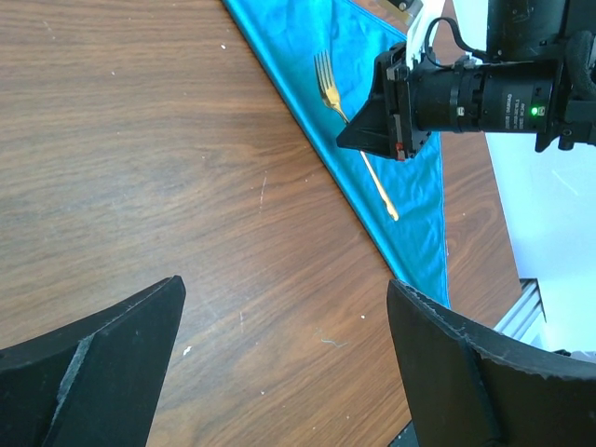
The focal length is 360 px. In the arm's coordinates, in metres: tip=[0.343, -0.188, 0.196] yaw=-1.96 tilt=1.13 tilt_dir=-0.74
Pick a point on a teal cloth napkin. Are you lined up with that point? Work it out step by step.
Teal cloth napkin: pixel (286, 32)
Where the gripper would land if lowered vertically: (157, 287)
Error right in the picture ~ 0.115 m
Error up in the picture ~ 0.280 m
Picture right, in the arm's axes = (cos(yaw), sin(yaw)) = (cos(-1.96), sin(-1.96)) = (-0.379, -0.925)
Picture up, in the arm's axes = (-sin(yaw), cos(yaw)) = (0.925, -0.379)
Move = error right * picture right + error up * picture up = 0.115 * (-0.379, -0.925) + 0.280 * (0.925, -0.379) = (0.215, -0.212) m
New position = tip + move = (0.343, -0.188) + (0.215, -0.212) = (0.558, -0.400) m
Length of the move = sqrt(0.215**2 + (-0.212)**2) = 0.302 m
Lined up (within 0.02 m)? 0.302 >= 0.02, so no
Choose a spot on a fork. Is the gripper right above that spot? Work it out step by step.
Fork: pixel (328, 88)
Where the gripper would land if lowered vertically: (157, 287)
Error right in the picture ~ 0.169 m
Error up in the picture ~ 0.226 m
Picture right, in the arm's axes = (cos(yaw), sin(yaw)) = (cos(-1.96), sin(-1.96)) = (-0.379, -0.925)
Picture up, in the arm's axes = (-sin(yaw), cos(yaw)) = (0.925, -0.379)
Move = error right * picture right + error up * picture up = 0.169 * (-0.379, -0.925) + 0.226 * (0.925, -0.379) = (0.145, -0.242) m
New position = tip + move = (0.343, -0.188) + (0.145, -0.242) = (0.488, -0.430) m
Length of the move = sqrt(0.145**2 + (-0.242)**2) = 0.282 m
Lined up (within 0.02 m)? 0.282 >= 0.02, so no
